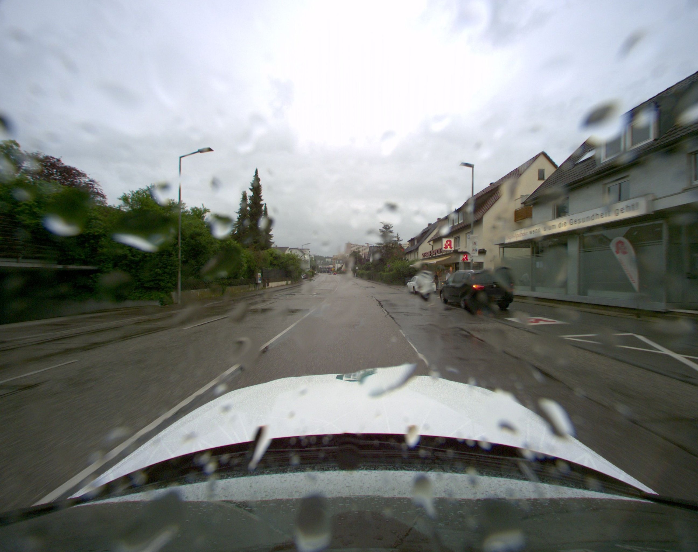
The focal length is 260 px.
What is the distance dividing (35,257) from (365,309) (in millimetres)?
16155

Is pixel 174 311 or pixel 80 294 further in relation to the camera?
pixel 80 294

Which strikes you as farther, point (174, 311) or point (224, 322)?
point (174, 311)

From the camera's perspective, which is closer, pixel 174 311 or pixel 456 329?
pixel 456 329

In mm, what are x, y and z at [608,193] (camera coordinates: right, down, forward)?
(11726, -3684, 12014)

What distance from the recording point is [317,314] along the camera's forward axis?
34.8 ft

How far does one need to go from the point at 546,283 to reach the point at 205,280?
20.7 metres

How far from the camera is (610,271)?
31.3ft

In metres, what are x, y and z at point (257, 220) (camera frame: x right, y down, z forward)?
(-13.37, -7.35, 36.29)

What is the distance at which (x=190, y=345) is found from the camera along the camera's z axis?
6008 mm

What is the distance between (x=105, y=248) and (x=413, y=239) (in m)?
43.4

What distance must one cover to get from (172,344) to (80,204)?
15528 mm

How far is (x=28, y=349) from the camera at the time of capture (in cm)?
568

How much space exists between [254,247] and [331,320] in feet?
75.1

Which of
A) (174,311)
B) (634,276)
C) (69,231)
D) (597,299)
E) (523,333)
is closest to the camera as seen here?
(523,333)

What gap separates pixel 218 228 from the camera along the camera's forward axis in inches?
846

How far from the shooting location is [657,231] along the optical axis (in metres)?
9.84

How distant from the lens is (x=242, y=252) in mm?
24954

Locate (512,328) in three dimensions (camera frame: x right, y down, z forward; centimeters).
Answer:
(445, 149, 734)

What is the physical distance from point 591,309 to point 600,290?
3.98ft

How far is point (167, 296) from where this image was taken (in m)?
14.6

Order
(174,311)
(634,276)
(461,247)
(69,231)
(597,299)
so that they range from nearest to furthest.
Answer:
1. (634,276)
2. (597,299)
3. (174,311)
4. (69,231)
5. (461,247)

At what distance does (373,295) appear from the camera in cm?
1935
